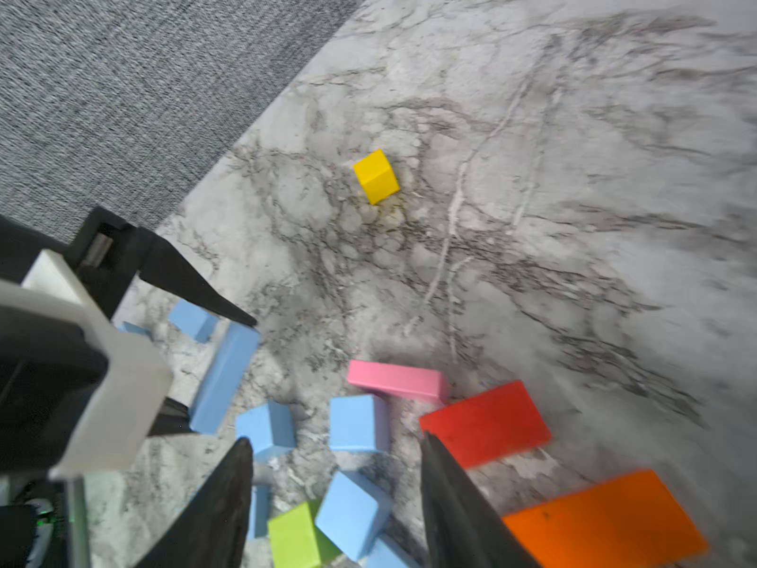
[INFO] jaw alignment to the blue cube seen at (351, 511): 0.7cm right and 10.4cm down.
